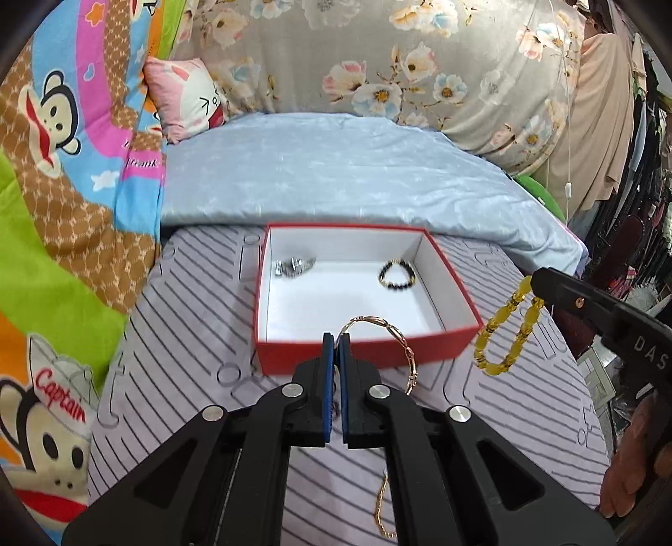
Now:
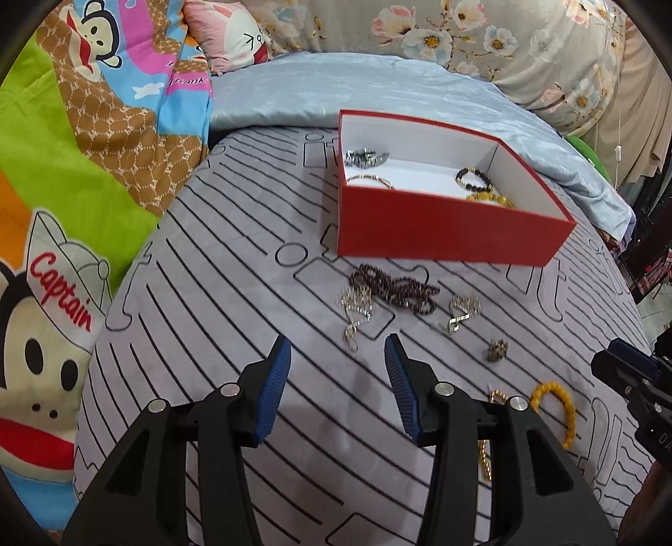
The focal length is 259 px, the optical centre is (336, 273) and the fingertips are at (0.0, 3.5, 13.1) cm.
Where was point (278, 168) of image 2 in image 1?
[218, 281]
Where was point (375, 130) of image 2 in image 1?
[301, 238]
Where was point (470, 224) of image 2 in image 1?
[369, 353]
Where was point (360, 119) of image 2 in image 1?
[287, 231]
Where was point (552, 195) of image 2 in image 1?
[467, 296]
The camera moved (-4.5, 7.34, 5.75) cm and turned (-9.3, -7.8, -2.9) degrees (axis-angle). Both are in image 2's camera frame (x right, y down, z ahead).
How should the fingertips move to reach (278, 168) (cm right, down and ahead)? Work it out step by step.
In image 1: (218, 281)
Lens distortion: too large to triangulate
Estimated depth ≈ 28.3 cm
Right of the camera ≈ -6.8 cm
Down from the camera ≈ -12.3 cm
From the fingertips = (right, down, depth) − fingertips = (-6.8, -12.3, 28.3) − (0.0, 3.5, 13.1) = (-6.8, -15.8, 15.2) cm
Between the fingers? no
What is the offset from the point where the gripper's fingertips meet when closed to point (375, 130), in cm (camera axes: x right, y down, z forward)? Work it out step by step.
In image 1: (301, 238)
Lens distortion: too large to triangulate
Estimated depth ≈ 28.5 cm
Right of the camera ≈ 4.9 cm
Down from the camera ≈ -17.8 cm
From the fingertips = (right, down, depth) − fingertips = (4.9, -17.8, 28.5) − (0.0, 3.5, 13.1) = (4.9, -21.3, 15.4) cm
Between the fingers? no
